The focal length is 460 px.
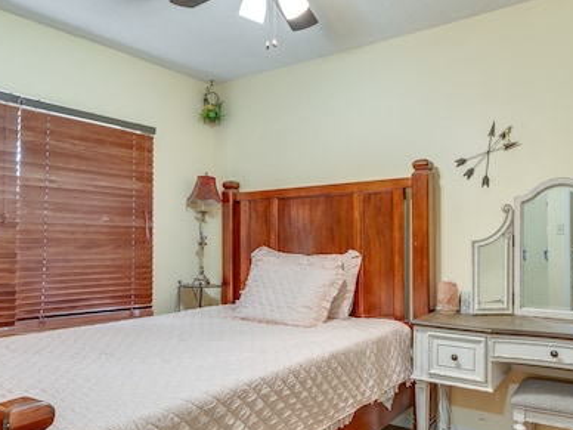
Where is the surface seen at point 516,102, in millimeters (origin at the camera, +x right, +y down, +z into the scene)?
(1304, -631, 2498)

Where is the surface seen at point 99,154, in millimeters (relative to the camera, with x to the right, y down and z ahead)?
(-1206, -386, 3180)

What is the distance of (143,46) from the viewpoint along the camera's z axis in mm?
3264

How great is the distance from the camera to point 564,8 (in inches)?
93.6

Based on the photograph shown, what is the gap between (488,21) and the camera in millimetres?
2635

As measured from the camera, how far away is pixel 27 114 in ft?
9.40

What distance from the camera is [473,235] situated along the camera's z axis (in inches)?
102

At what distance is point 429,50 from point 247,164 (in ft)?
5.31

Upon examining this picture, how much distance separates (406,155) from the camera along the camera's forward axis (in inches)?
114

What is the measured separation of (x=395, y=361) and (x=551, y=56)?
1.87 meters

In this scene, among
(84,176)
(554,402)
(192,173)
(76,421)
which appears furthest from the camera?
(192,173)

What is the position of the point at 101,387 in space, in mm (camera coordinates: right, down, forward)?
(-585, 557, 1493)

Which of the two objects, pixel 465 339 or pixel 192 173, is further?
pixel 192 173

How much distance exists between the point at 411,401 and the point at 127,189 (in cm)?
235

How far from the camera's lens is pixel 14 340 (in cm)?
226

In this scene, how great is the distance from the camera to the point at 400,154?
2926 millimetres

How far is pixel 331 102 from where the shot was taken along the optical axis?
129 inches

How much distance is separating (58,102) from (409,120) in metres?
2.18

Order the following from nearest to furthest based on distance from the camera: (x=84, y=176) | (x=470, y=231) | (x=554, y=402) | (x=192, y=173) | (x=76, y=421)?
1. (x=76, y=421)
2. (x=554, y=402)
3. (x=470, y=231)
4. (x=84, y=176)
5. (x=192, y=173)

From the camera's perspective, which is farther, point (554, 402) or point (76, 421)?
point (554, 402)

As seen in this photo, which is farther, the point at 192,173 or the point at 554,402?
the point at 192,173

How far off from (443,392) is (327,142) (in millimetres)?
1843

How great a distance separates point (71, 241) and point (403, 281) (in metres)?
2.09
